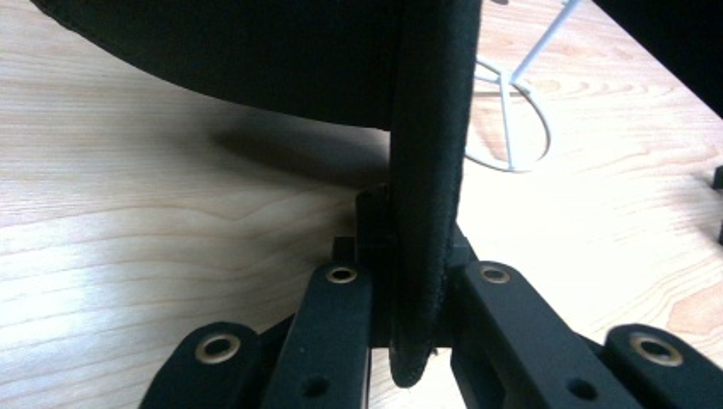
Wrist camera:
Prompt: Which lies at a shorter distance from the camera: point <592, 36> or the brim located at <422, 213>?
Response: The brim located at <422, 213> is nearer.

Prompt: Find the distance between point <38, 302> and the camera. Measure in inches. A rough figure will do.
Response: 5in or so.

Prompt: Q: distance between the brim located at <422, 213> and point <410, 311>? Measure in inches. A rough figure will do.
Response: It's about 1in.

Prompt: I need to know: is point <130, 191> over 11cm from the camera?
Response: Yes

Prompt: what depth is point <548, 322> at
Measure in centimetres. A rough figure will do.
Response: Its depth is about 6cm.

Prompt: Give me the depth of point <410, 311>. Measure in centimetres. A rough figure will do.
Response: Point <410, 311> sits about 8cm away.

